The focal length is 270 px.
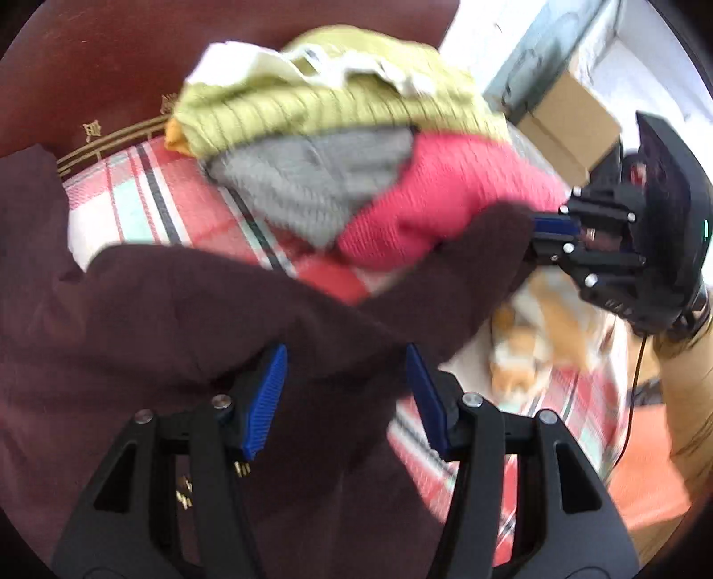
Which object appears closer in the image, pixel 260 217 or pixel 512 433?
pixel 512 433

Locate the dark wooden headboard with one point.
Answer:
(89, 67)

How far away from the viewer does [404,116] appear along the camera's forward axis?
174 millimetres

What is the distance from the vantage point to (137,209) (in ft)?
0.488

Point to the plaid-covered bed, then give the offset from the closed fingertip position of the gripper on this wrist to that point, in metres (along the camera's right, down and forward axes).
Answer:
(147,209), offset (-0.143, -0.089, 0.021)

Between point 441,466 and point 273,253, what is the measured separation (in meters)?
0.174

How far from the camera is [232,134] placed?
13.7cm

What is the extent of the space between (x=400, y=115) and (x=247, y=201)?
12.5 cm

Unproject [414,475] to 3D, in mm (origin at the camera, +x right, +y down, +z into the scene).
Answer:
(39, 112, 132)

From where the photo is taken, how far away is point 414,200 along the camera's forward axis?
16.8cm

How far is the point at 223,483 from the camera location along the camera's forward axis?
45 millimetres

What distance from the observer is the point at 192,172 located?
18.0 cm

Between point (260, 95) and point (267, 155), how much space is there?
4.2cm

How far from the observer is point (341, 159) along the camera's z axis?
0.171 meters

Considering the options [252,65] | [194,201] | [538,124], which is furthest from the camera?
[538,124]

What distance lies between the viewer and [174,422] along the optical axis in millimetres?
65

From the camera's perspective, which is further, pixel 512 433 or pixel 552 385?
pixel 552 385

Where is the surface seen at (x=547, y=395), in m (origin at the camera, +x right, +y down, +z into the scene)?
(0.184, 0.101, 0.190)

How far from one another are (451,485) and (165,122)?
36.6 cm
